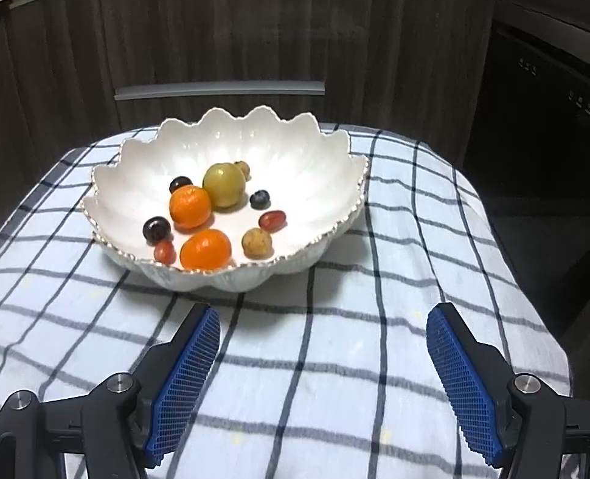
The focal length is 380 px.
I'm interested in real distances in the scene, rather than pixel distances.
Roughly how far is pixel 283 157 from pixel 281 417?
0.987 ft

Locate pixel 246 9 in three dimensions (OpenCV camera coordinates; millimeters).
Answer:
(-122, -530, 748)

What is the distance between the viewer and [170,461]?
0.203m

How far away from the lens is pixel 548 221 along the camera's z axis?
56.6cm

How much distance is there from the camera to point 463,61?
2.605ft

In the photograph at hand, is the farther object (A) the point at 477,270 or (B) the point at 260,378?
(A) the point at 477,270

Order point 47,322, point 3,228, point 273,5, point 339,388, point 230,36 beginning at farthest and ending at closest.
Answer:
point 230,36, point 273,5, point 3,228, point 47,322, point 339,388

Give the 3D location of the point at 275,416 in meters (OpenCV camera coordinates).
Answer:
(-0.015, 0.119, 0.232)

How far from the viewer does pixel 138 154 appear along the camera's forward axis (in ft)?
1.325

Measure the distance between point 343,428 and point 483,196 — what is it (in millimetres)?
794

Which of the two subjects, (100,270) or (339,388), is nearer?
(339,388)

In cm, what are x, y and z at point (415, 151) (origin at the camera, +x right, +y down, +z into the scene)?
(16.5, -12.0, 48.8)

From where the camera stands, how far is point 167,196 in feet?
1.357

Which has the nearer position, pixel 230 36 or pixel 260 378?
pixel 260 378

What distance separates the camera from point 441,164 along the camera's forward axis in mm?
469

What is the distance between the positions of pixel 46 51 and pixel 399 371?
1.138 meters

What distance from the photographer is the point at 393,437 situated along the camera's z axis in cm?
21.5

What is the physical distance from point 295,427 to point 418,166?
35.3cm

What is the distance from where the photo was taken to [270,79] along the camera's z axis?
2.845 ft

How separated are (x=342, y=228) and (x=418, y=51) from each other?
71.2cm

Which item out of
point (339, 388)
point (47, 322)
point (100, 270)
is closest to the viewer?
point (339, 388)

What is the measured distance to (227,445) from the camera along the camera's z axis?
0.215 metres

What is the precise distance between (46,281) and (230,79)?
0.715 metres
